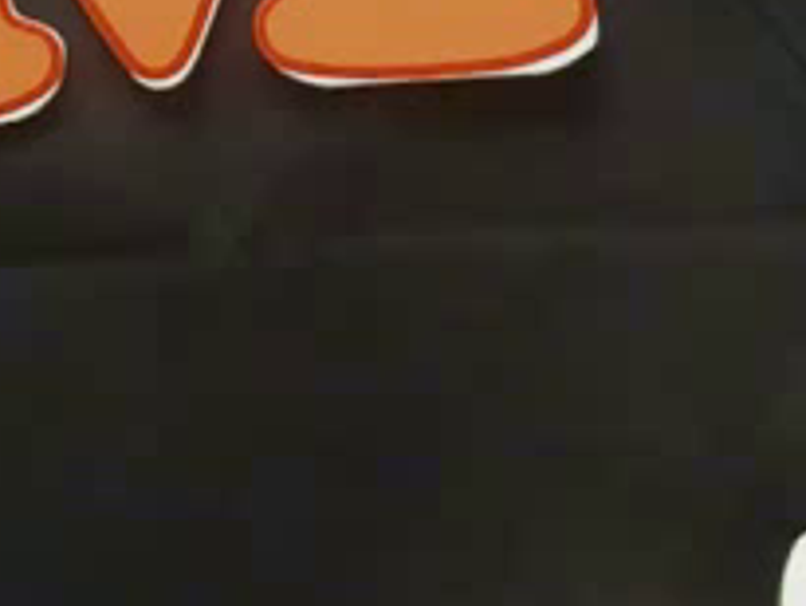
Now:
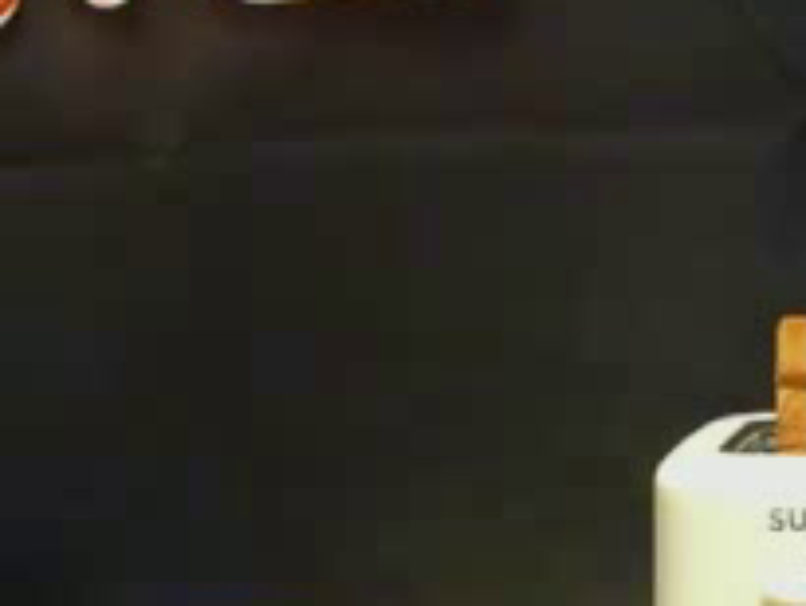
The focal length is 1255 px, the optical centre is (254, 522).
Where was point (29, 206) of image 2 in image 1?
[72, 301]
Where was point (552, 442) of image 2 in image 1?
[627, 555]
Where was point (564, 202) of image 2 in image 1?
[648, 302]
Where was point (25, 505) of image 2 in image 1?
out of view
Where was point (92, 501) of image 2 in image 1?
out of view
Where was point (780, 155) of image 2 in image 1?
out of view
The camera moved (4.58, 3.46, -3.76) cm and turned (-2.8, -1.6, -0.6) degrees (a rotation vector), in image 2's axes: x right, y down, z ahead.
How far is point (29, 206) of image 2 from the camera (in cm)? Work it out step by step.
In image 1: (72, 301)
Lens distortion: too large to triangulate
Depth: about 61.6 cm
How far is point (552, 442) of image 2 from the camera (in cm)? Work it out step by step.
In image 1: (627, 555)
Lens distortion: too large to triangulate
Depth: about 59.5 cm
